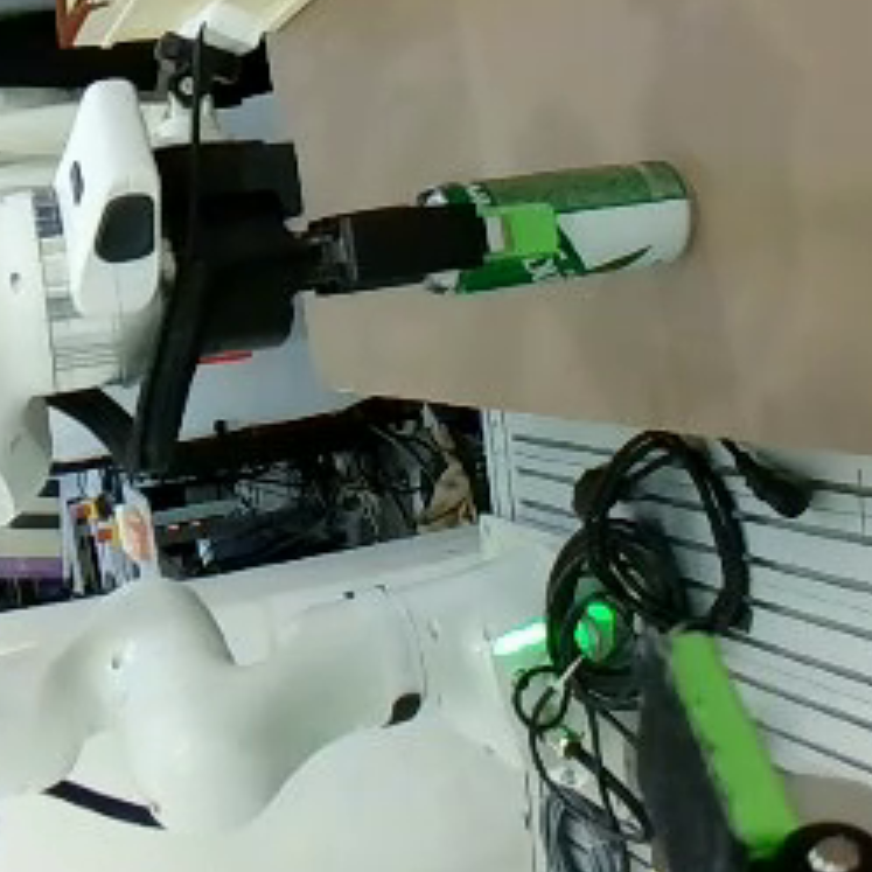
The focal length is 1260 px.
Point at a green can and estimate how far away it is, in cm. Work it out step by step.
Pixel: (572, 222)
Edges: (553, 174), (566, 279)
Apparent size = √((566 − 553)² + (279 − 174)²) = 106 px
Actual size ≈ 5.0 cm
Depth = focal length × actual size ÷ apparent size = 1260 × 5.0 ÷ 106 = 59.4 cm
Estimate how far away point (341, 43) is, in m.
1.017
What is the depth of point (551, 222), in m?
0.567
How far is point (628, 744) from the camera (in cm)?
95.1
